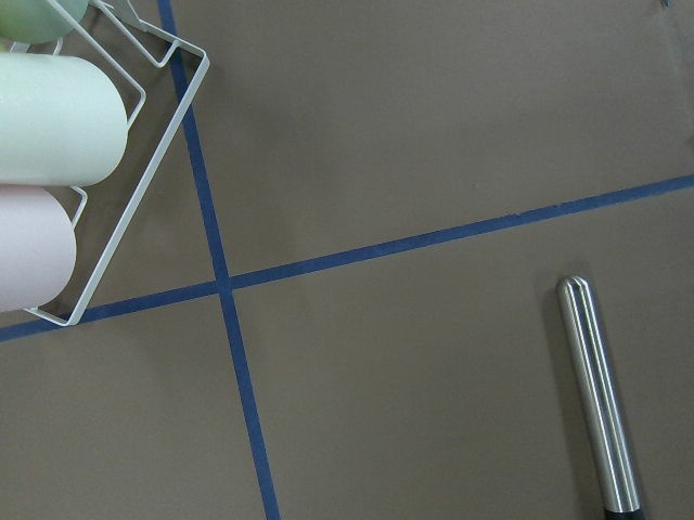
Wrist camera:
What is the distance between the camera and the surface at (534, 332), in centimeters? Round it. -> 39 cm
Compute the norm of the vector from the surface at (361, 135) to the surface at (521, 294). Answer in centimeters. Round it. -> 17 cm
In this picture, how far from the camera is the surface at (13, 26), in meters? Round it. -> 0.30 m
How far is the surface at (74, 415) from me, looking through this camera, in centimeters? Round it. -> 36 cm
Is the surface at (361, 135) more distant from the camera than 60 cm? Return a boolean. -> False
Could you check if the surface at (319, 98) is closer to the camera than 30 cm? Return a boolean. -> False
